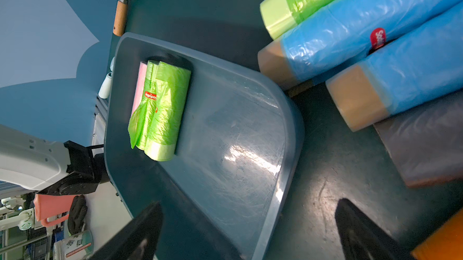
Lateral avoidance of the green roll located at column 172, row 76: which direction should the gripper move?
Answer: right
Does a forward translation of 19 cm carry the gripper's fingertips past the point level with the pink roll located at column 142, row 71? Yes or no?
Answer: no
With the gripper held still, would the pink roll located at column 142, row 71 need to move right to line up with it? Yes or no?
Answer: yes
